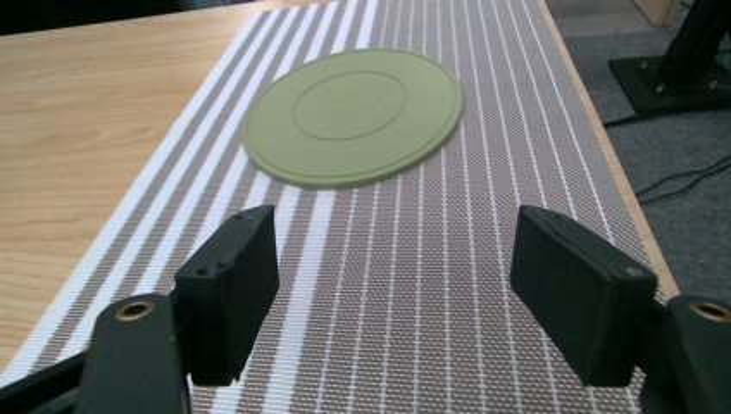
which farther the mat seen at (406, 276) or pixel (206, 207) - Pixel (206, 207).
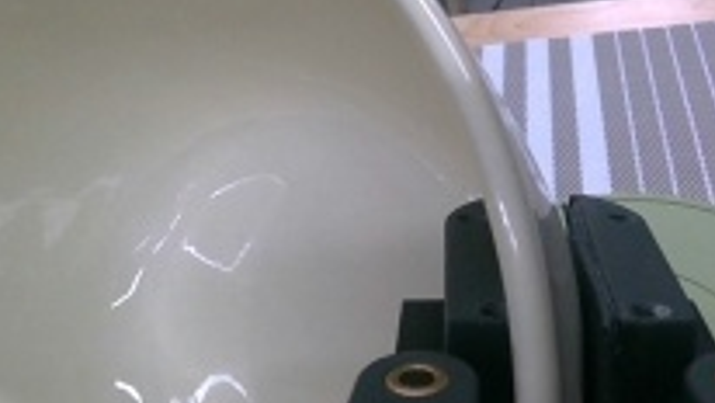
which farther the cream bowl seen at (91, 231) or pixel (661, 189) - Pixel (661, 189).
